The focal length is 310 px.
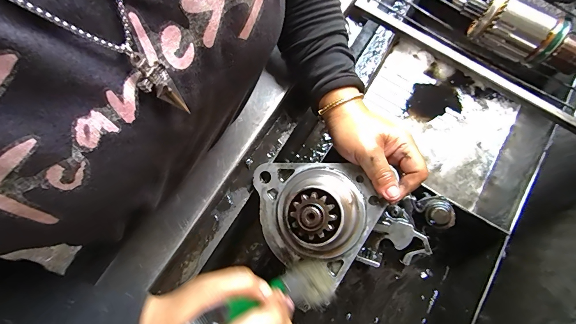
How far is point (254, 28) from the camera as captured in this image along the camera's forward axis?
0.20 m

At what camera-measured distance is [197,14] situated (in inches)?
6.45

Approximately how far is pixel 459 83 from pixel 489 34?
0.23m

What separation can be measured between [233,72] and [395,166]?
0.613 ft

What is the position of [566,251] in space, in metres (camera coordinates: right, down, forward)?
(0.361, 0.115, 0.401)

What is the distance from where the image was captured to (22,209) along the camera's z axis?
0.15 m

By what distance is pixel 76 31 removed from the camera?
0.424 ft

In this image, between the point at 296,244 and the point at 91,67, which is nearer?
the point at 91,67

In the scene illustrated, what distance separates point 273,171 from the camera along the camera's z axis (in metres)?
0.34

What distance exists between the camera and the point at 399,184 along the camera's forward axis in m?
0.30

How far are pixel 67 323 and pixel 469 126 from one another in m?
0.63

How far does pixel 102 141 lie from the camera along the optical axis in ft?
0.52

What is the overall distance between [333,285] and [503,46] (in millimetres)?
358

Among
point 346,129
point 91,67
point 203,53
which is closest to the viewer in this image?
point 91,67

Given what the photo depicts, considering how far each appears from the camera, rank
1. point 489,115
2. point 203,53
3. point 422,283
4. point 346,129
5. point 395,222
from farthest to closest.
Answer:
point 489,115
point 422,283
point 395,222
point 346,129
point 203,53

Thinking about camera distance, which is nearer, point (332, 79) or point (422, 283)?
point (332, 79)

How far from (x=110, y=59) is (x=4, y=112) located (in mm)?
47

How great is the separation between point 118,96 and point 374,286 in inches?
18.05

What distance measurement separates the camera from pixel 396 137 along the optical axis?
11.83 inches

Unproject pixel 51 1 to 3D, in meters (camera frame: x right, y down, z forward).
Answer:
(-0.093, -0.063, 0.121)

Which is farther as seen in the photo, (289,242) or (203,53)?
(289,242)

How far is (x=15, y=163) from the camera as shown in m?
0.14

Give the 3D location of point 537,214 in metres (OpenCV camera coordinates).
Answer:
(0.414, 0.088, 0.513)
